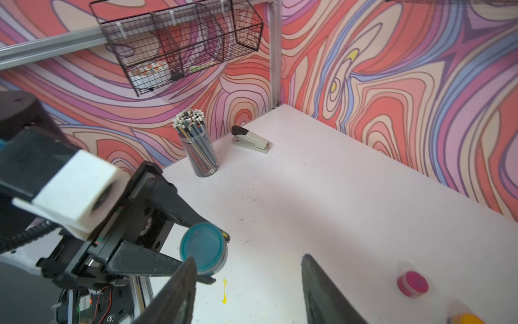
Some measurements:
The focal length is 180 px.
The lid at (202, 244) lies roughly 6 centimeters from the fingertips.
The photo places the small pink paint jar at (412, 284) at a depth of 31 centimeters.
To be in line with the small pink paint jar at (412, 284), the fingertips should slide 28 centimeters to the right.
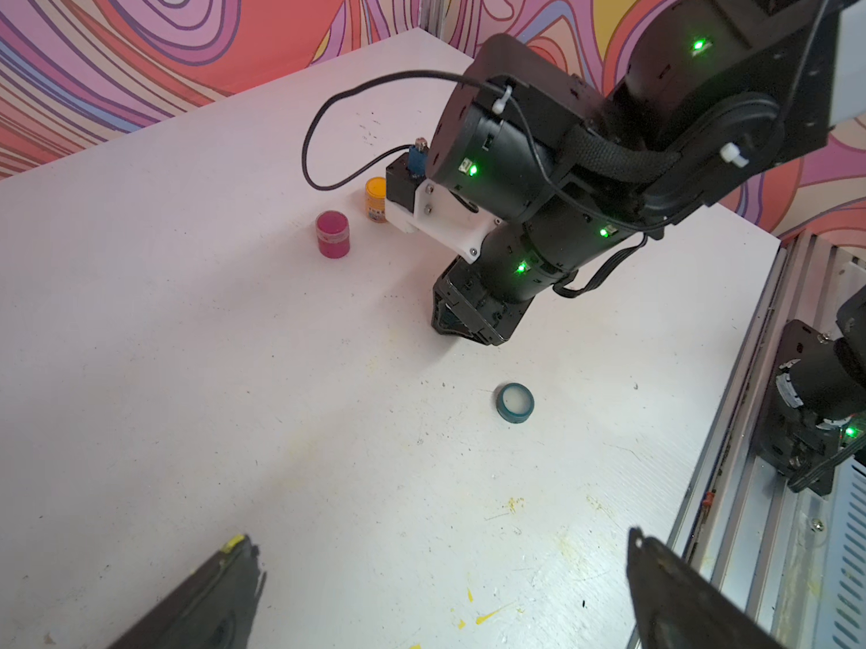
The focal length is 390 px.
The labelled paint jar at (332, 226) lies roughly 35 centimeters from the fingertips.
